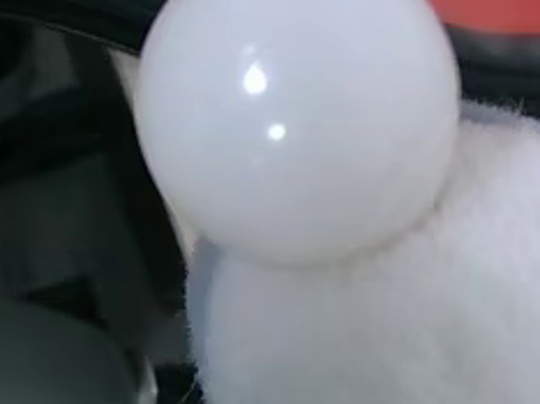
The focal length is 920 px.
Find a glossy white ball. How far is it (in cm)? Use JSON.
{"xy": [296, 93], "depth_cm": 5.8}
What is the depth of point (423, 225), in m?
0.062
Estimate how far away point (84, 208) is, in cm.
85.9
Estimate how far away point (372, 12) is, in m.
0.060
